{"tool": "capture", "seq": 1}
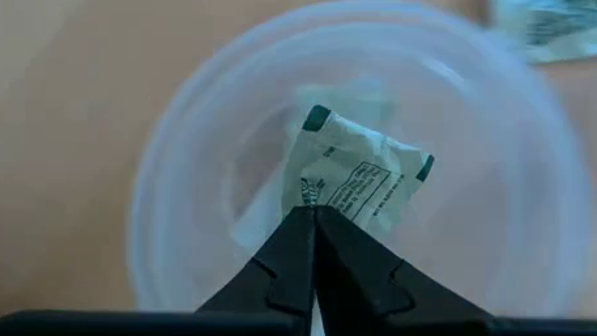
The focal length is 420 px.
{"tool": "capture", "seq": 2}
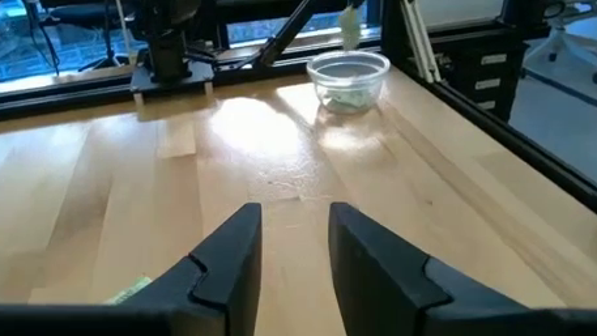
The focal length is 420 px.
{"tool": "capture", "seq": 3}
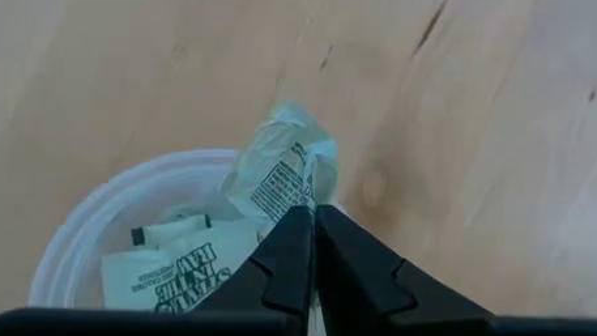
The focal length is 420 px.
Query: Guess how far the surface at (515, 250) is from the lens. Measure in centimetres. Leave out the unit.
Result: 20.1
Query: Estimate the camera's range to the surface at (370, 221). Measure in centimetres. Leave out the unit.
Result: 18.4
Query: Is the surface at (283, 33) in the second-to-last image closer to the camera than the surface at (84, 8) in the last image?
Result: no
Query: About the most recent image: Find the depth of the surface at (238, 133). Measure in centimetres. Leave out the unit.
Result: 16.9
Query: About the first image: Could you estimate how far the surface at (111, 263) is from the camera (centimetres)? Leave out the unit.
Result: 13.2
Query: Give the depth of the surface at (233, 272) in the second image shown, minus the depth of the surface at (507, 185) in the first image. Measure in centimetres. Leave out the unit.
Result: -8.3
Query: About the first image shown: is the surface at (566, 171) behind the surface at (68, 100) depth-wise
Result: yes
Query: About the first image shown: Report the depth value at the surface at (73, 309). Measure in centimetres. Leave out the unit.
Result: 13.2
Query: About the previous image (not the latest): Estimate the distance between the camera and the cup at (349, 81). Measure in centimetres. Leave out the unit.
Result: 49.3
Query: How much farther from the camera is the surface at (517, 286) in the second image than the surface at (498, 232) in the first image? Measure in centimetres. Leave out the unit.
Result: 16.1
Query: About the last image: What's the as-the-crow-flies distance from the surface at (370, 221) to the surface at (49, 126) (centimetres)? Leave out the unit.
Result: 13.4
